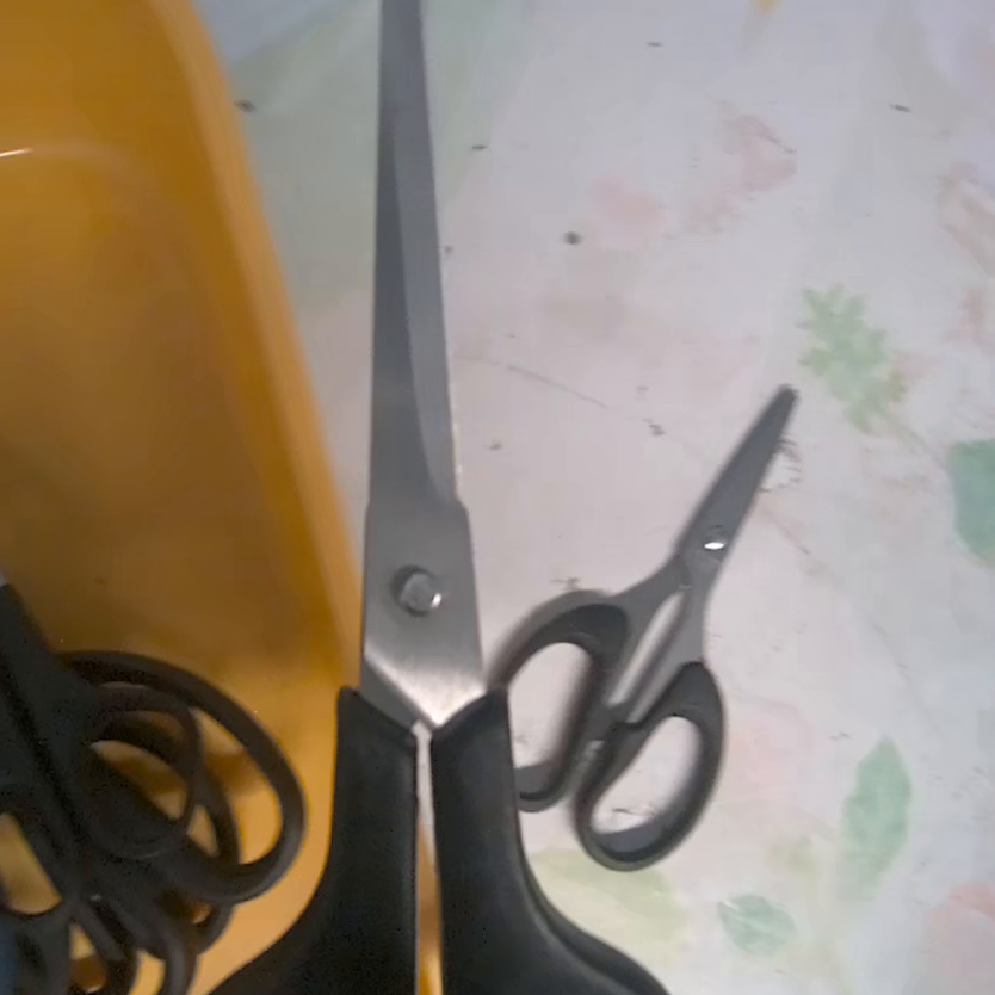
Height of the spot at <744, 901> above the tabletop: 0.0 cm
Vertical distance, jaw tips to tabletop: 10.0 cm
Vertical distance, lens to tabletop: 19.3 cm
